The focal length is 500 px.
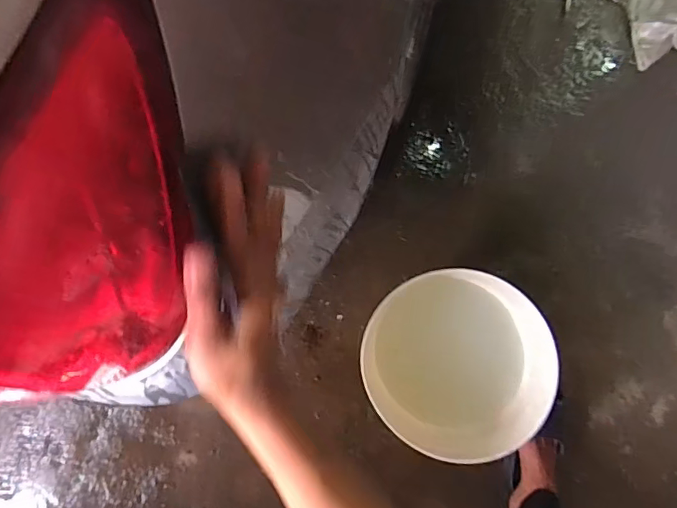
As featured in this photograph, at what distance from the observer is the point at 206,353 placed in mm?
326

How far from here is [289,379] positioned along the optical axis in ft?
3.826

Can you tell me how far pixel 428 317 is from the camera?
3.453 ft

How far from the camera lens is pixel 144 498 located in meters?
1.154

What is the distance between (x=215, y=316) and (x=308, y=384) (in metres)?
0.880

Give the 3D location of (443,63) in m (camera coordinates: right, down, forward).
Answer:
(0.245, -0.447, 1.144)

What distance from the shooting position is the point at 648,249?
1.056 meters

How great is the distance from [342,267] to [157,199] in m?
0.898

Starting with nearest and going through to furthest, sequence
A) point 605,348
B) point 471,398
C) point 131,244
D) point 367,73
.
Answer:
point 131,244 < point 367,73 < point 471,398 < point 605,348

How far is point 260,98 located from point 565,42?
0.933 meters

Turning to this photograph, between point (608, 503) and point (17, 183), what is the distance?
1.275 metres

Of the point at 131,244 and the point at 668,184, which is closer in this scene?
the point at 131,244

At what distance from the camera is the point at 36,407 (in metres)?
1.163

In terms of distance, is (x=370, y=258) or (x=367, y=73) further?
(x=370, y=258)

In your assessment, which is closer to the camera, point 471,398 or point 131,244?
point 131,244

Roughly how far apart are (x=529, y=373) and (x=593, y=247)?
0.356 meters

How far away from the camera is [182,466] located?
116.9 centimetres

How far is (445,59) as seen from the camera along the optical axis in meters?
1.139

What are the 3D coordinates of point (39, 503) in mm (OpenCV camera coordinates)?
(-688, 570, 1168)

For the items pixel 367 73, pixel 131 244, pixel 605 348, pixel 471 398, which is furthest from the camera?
pixel 605 348

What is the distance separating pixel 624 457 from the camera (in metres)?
1.077

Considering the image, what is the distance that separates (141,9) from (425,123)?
1.028m

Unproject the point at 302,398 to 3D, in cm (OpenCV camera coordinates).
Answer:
(-8.4, 32.9, 115.8)
